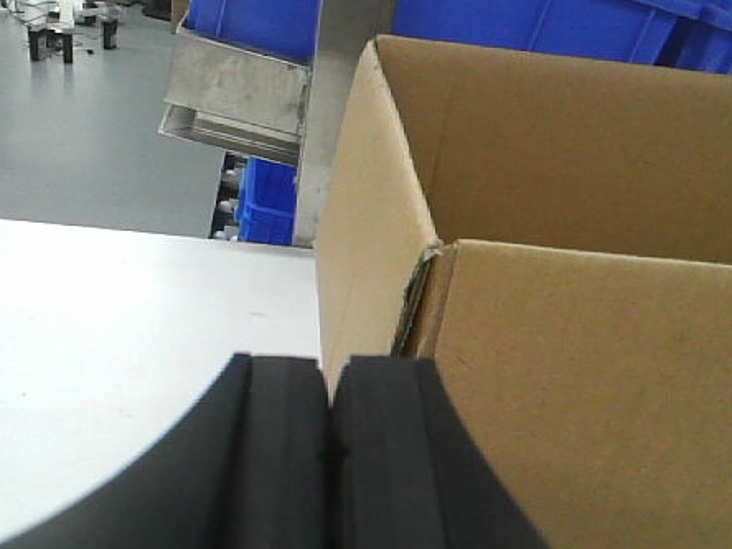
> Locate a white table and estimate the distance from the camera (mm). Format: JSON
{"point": [55, 340], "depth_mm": 600}
